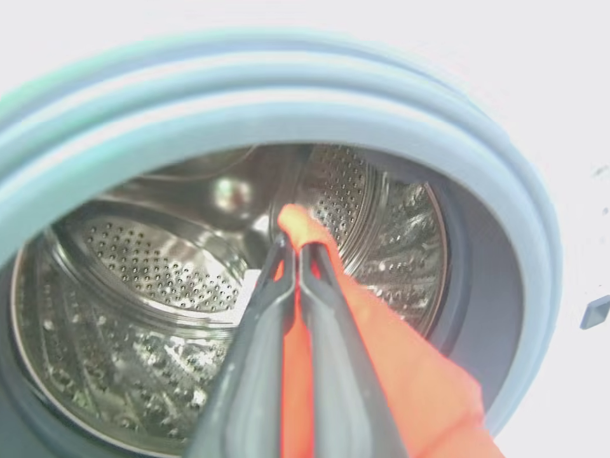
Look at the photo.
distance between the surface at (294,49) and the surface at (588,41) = 11.9 cm
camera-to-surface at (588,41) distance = 11.8 cm
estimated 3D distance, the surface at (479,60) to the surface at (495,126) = 2.8 cm
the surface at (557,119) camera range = 13.3 cm
